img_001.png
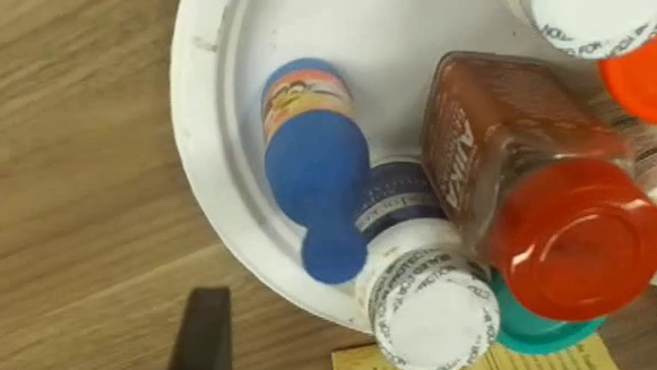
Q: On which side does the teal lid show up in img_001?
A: right
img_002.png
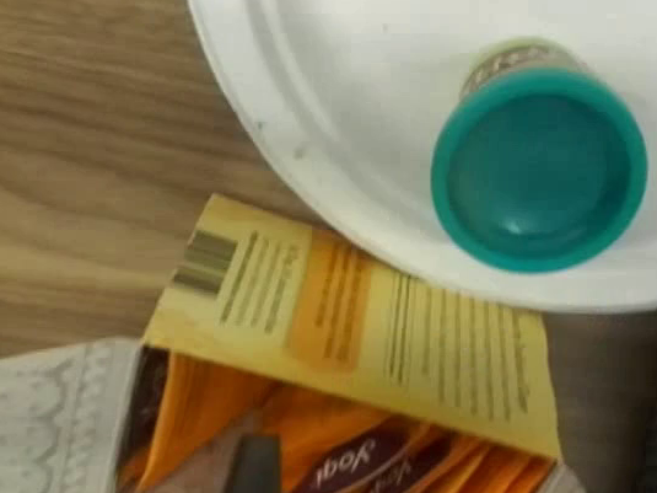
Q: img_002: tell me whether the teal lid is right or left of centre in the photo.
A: right
